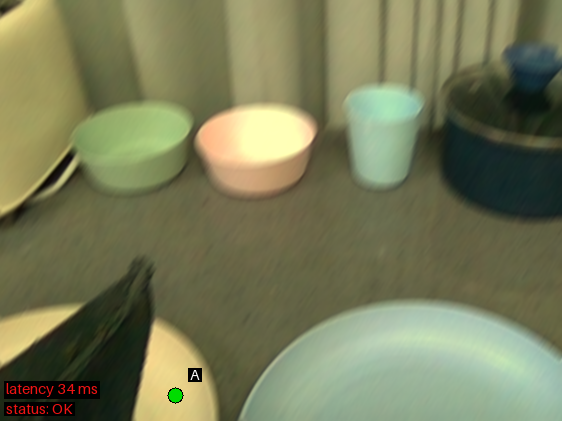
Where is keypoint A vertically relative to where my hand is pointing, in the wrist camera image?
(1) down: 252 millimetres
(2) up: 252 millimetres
1
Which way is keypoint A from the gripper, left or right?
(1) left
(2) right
1
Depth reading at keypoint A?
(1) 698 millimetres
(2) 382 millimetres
2
